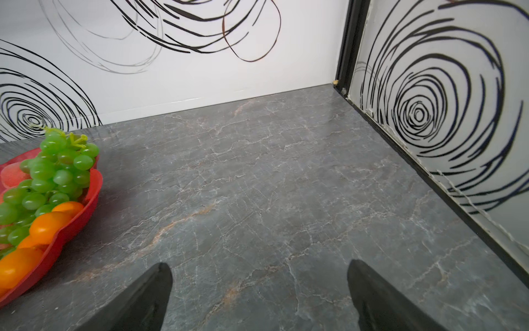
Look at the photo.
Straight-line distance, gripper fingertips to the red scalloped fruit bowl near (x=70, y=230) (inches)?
approximately 9.0 inches
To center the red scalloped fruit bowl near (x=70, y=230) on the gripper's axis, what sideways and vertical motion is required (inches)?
8.0 inches left, then 2.3 inches down
